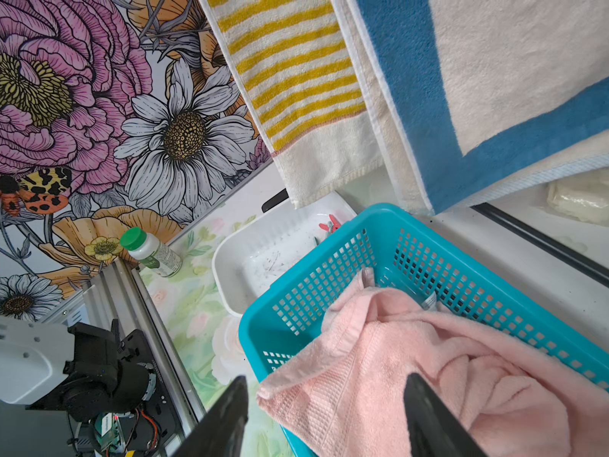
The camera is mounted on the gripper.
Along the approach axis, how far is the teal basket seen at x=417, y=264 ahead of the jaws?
Looks like 24.9 cm.
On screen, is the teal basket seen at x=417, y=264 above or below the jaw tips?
In the photo, the teal basket seen at x=417, y=264 is above the jaw tips.
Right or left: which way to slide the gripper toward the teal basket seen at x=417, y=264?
I'd say right.
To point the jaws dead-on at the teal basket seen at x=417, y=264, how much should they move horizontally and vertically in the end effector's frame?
You'd move 12.7 cm right and 10.5 cm down.
